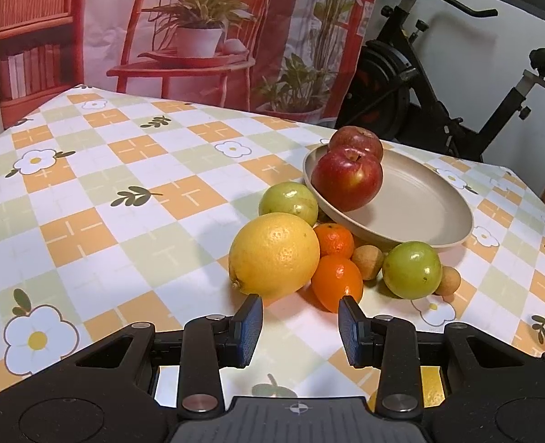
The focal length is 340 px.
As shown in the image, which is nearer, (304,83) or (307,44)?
(307,44)

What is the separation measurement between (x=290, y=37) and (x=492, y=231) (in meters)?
0.895

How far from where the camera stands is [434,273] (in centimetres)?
22.8

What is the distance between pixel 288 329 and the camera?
0.214 m

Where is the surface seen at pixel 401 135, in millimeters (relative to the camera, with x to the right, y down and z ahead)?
(542, -366, 1335)

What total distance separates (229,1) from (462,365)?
953mm

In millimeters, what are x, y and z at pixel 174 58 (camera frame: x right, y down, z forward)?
(-262, -420, 787)

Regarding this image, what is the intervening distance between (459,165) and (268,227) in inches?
18.02

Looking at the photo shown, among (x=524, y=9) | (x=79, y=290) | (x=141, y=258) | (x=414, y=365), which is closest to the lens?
(x=414, y=365)

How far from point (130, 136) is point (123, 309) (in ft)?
0.825

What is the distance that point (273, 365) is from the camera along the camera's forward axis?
19.1cm

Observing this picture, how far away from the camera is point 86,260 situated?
0.225 m

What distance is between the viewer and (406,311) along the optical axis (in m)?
0.241

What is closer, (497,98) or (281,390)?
(281,390)

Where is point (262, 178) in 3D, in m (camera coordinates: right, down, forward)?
(-0.011, -0.045, 0.356)

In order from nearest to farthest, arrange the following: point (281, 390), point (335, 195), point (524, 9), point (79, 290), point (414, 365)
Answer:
point (414, 365) → point (281, 390) → point (79, 290) → point (335, 195) → point (524, 9)

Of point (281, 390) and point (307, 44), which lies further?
point (307, 44)

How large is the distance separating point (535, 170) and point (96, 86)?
1602 millimetres

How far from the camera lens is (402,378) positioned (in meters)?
0.066

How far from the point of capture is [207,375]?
0.243 feet

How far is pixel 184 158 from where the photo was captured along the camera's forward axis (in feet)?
1.183

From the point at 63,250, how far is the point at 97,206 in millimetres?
57

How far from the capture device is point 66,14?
1.730 ft
